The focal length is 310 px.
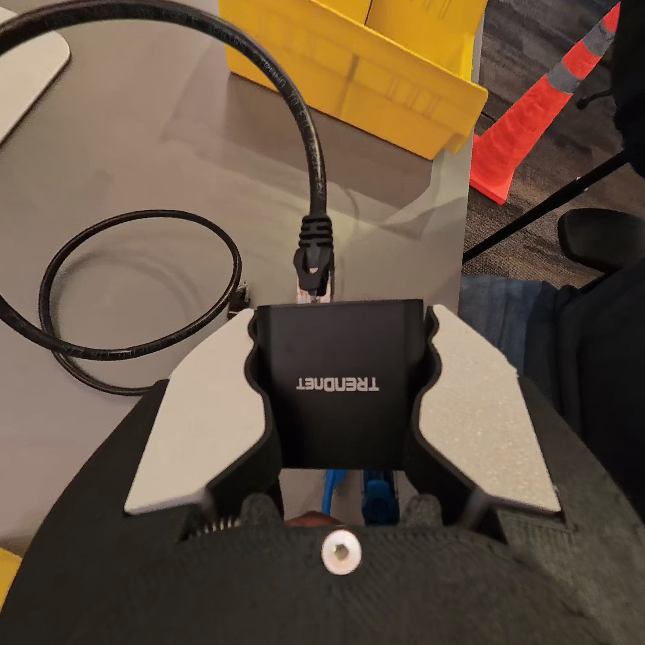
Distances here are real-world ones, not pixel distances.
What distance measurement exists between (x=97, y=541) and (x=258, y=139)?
38.8 cm

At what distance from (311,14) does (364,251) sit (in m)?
0.215

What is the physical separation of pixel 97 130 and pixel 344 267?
0.265 meters

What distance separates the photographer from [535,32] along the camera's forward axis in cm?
209.6

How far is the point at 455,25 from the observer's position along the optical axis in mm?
425

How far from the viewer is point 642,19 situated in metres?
0.259

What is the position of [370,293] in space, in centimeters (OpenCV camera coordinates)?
(5.3, -2.9, 33.1)

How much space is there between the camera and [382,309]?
93 millimetres

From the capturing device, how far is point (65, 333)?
0.258 meters

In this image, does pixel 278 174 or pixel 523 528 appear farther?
pixel 278 174

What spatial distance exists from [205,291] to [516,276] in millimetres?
1437

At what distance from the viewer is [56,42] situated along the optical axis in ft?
1.102

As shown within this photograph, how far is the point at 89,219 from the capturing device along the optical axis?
0.954ft

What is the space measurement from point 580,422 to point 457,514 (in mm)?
336

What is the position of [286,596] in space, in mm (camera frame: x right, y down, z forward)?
(-5, 39, 43)

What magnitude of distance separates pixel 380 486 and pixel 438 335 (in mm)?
52

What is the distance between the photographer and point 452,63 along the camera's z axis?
44.5 cm

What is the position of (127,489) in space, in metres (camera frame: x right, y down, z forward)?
(-0.038, 0.033, 0.063)

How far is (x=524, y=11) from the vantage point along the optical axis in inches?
84.39
